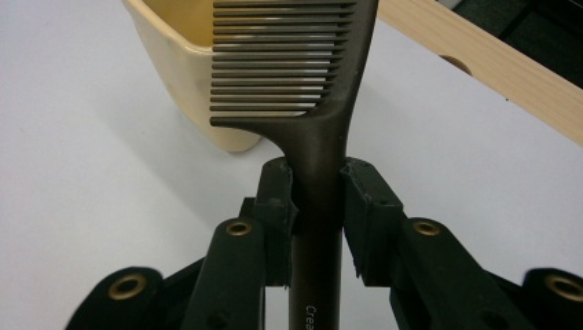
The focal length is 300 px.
Looking at this photo, what's the depth of point (208, 238)?
Answer:
20.5 cm.
What's the range from the camera to point (543, 58)?
Answer:
117.7 cm.
How much farther into the scene does point (113, 149) lie than point (279, 117)?
Answer:
13.1 cm.
How far does the camera sit from point (363, 290)?
Answer:
19.7 cm.
Going by depth from the camera, is point (363, 231) the nearer one relative to point (128, 151)? Answer yes or no.
Answer:
Yes.
